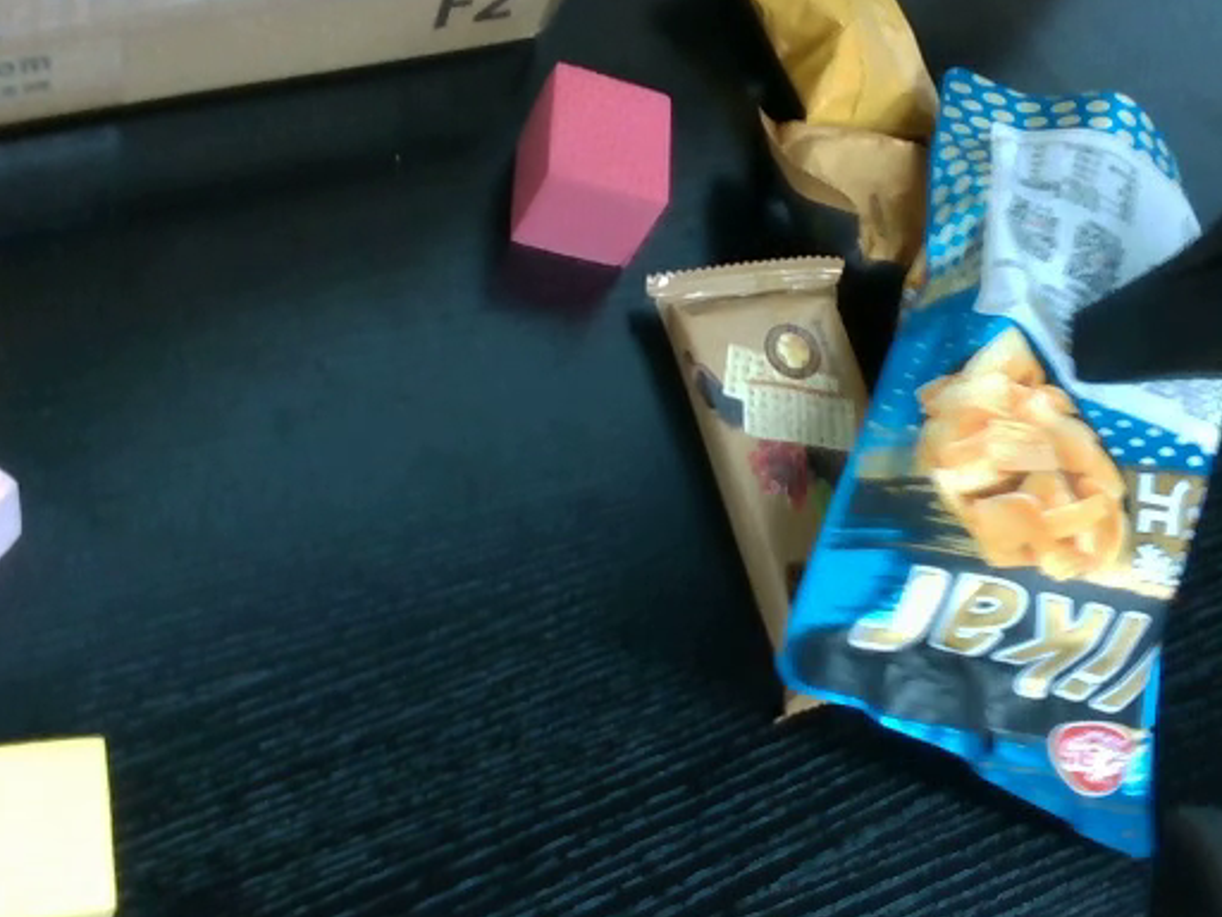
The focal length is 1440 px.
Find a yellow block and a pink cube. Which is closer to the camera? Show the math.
Yellow block: at (29, 805), depth ~ 29.7 cm
Pink cube: at (593, 161), depth ~ 40.6 cm
Comparison: 29.7 < 40.6
Answer: yellow block
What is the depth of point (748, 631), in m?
0.409
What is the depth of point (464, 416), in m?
0.402
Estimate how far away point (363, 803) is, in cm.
35.4
